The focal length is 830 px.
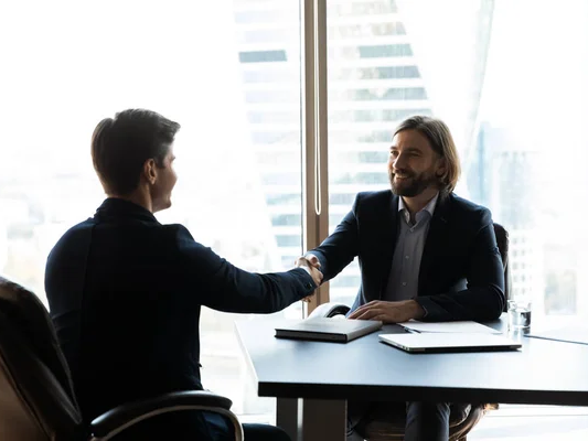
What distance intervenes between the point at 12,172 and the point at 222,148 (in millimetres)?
927

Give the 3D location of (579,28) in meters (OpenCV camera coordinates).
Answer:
(1.34, -0.91, 3.90)

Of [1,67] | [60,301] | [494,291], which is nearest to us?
[60,301]

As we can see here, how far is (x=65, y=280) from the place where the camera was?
1.83 m

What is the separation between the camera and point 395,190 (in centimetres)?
287

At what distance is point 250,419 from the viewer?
3893 millimetres

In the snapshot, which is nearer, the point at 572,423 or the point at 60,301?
the point at 60,301

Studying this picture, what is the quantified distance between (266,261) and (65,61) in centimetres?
127

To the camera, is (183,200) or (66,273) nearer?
(66,273)

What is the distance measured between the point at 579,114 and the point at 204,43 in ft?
5.88

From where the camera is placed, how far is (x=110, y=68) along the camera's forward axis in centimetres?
364

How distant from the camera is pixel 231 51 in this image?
3716 mm

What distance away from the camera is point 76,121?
3.63 metres

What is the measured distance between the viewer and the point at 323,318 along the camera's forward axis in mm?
2233

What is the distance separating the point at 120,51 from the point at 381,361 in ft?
7.76

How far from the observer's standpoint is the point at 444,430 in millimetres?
2213

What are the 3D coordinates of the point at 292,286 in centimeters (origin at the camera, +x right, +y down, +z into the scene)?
(0, 18, 224)

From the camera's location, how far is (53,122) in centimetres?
361

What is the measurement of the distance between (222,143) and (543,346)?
82.7 inches

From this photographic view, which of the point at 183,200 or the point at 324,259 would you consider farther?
the point at 183,200

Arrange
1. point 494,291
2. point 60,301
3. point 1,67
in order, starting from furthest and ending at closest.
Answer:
point 1,67, point 494,291, point 60,301

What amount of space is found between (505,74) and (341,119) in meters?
0.82

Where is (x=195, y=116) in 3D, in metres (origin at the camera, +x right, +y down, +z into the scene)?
(-0.44, -0.47, 3.72)
